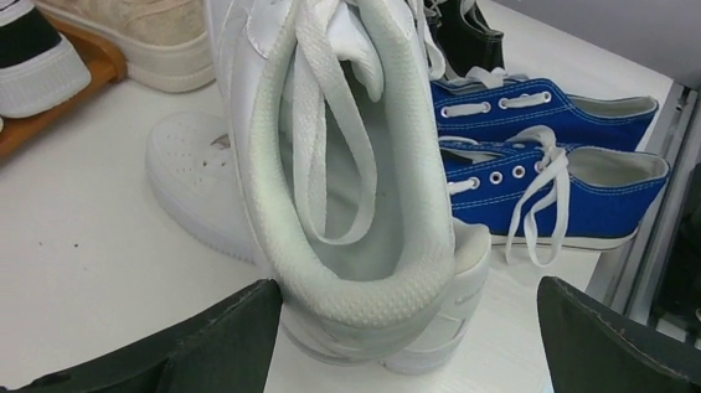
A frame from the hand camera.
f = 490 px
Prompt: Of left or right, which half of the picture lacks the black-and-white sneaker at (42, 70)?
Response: right

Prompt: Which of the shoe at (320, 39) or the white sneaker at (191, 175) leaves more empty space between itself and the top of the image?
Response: the white sneaker

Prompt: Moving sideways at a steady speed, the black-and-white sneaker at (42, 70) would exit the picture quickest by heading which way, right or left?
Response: left

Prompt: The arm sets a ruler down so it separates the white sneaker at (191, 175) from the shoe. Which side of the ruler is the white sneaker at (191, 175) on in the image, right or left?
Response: left

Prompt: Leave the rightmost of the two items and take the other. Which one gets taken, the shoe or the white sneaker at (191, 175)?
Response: the white sneaker

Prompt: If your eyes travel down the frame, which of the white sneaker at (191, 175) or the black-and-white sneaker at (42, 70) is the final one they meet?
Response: the white sneaker

